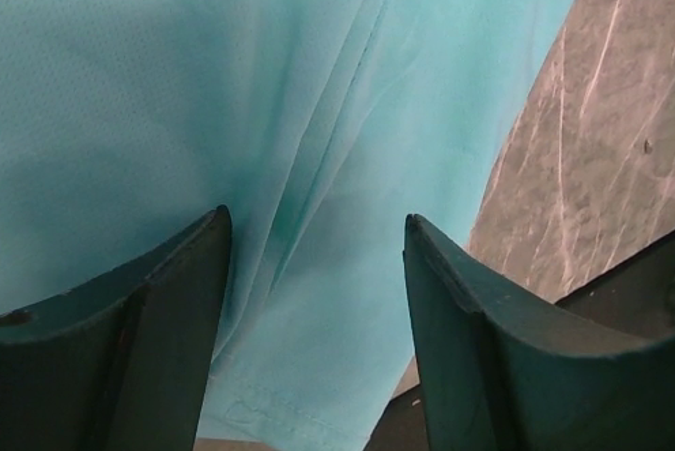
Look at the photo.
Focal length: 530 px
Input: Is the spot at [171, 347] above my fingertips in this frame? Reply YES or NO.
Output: NO
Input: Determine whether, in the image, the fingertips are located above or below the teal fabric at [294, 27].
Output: below
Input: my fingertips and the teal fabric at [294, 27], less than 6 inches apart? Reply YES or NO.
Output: YES
